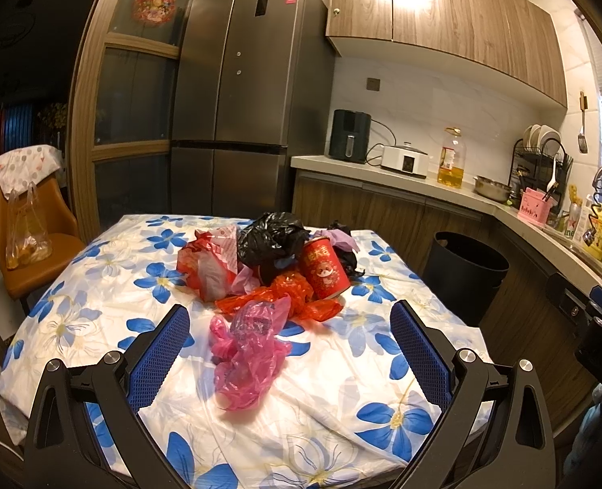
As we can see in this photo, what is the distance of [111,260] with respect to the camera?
0.358 m

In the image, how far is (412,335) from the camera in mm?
89

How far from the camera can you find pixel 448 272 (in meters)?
0.466

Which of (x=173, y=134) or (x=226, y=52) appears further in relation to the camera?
(x=173, y=134)

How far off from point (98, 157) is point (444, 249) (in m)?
1.373

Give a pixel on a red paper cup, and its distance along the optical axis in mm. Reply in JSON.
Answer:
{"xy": [326, 268], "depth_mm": 351}

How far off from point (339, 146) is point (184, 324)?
1328 millimetres

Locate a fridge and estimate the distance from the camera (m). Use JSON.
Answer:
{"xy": [245, 113], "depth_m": 0.962}

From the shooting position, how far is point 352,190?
41.90 inches

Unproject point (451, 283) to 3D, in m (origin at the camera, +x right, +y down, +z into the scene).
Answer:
(0.330, 0.087, 0.462)

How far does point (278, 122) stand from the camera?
3.060 feet

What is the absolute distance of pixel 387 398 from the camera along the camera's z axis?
24.0cm

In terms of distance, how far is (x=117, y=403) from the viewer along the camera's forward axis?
0.140 ft

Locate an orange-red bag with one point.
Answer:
[292,293]

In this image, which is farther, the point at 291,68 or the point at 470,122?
the point at 470,122

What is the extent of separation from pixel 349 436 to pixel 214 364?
0.539 ft

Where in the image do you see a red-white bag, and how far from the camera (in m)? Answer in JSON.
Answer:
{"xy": [208, 267], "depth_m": 0.307}

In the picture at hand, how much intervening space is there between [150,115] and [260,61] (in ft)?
2.331

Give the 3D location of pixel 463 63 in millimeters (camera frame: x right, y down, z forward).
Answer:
(899, -963, 830)

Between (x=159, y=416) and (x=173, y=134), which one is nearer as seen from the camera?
(x=159, y=416)

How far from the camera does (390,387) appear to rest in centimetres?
25.2

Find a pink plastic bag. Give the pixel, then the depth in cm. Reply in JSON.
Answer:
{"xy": [249, 352], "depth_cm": 18.9}

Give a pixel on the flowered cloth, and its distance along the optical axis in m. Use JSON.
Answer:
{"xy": [91, 304], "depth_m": 0.246}
